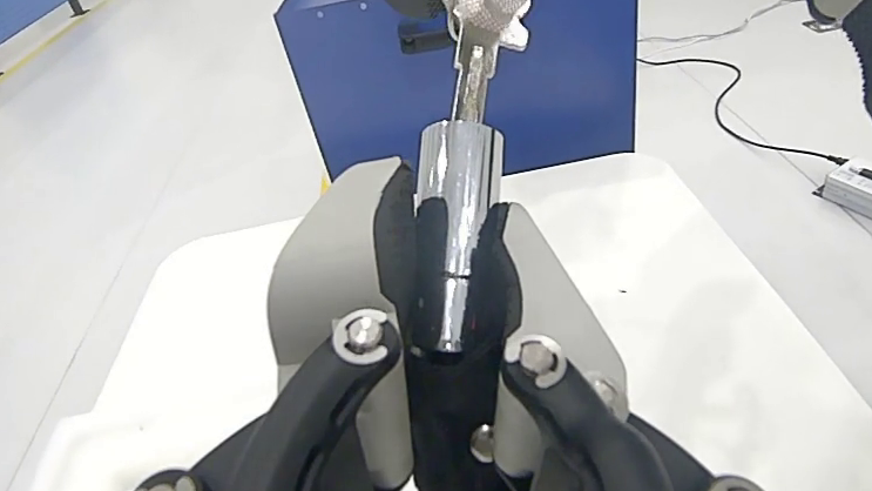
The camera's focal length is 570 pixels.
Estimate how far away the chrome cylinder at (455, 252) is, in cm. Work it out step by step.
Real span ~ 5.0 cm
Edges: (449, 352), (463, 121)
Span in the image = sqrt((463 - 449)**2 + (352 - 121)**2) = 231 px
Distance from the camera = focal length * real span / span in the image = 570 * 5.0 / 231 = 12.3 cm
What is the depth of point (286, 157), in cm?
207.4
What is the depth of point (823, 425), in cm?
36.8
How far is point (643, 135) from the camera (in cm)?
186.8
